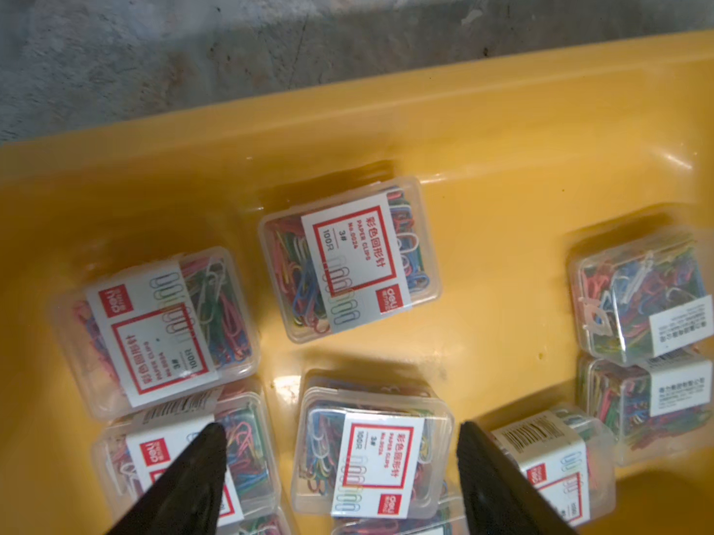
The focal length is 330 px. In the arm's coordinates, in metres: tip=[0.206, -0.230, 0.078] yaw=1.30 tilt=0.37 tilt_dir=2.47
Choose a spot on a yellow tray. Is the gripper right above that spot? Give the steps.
Yellow tray: pixel (542, 144)
Going straight down, the gripper lands at: (320, 338)
Offset right in the picture ≈ 0.105 m
Offset up in the picture ≈ 0.088 m
Picture right, in the arm's axes = (cos(yaw), sin(yaw)) = (cos(1.30), sin(1.30)) = (0.267, 0.964)
Picture up, in the arm's axes = (-sin(yaw), cos(yaw)) = (-0.964, 0.267)
Move = offset right × picture right + offset up × picture up = 0.105 × (0.267, 0.964) + 0.088 × (-0.964, 0.267) = (-0.057, 0.125) m
Target = tip + move = (0.206, -0.230) + (-0.057, 0.125) = (0.149, -0.105) m
Distance to move = √((-0.057)² + 0.125²) = 0.137 m
Lined up (within 0.02 m)? 0.137 ≥ 0.02, so no
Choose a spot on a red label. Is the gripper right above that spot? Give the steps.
Red label: pixel (114, 296)
Going straight down, the gripper lands at: (320, 338)
Offset right in the picture ≈ -0.079 m
Offset up in the picture ≈ 0.031 m
Picture right, in the arm's axes = (cos(yaw), sin(yaw)) = (cos(1.30), sin(1.30)) = (0.267, 0.964)
Picture up, in the arm's axes = (-sin(yaw), cos(yaw)) = (-0.964, 0.267)
Move = offset right × picture right + offset up × picture up = -0.079 × (0.267, 0.964) + 0.031 × (-0.964, 0.267) = (-0.051, -0.068) m
Target = tip + move = (0.206, -0.230) + (-0.051, -0.068) = (0.155, -0.298) m
Distance to move = √((-0.051)² + (-0.068)²) = 0.085 m
Lined up (within 0.02 m)? 0.085 ≥ 0.02, so no
